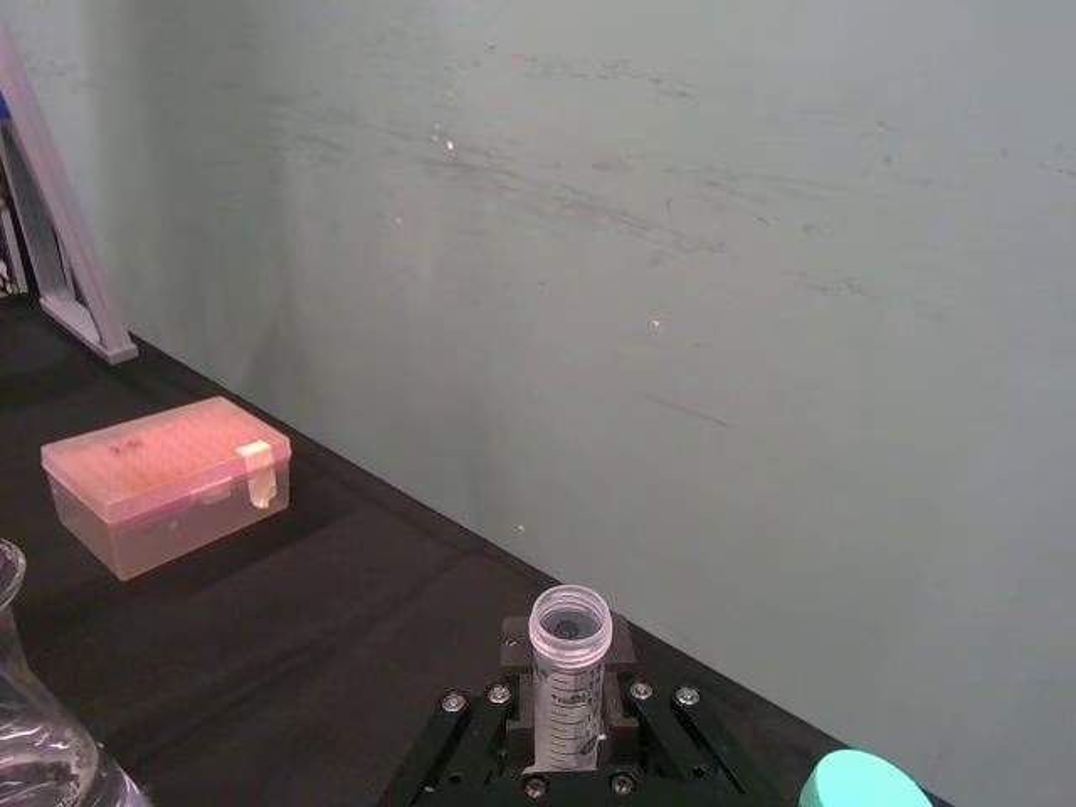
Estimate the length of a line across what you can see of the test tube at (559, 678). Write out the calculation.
Actual size ≈ 1.5 cm
Edge pixels: (533, 678), (602, 678)
Apparent size = 602 − 533 = 69 px
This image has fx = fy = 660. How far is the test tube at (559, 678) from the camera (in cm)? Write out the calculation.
Depth = focal length × actual size / apparent size = 660 × 1.5 / 69 = 14.3 cm
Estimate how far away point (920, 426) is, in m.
0.60
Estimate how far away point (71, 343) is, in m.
0.61
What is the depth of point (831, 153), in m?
0.57
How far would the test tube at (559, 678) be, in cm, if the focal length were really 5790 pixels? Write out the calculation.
Depth = focal length × actual size / apparent size = 5790 × 1.5 / 69 = 125.9 cm
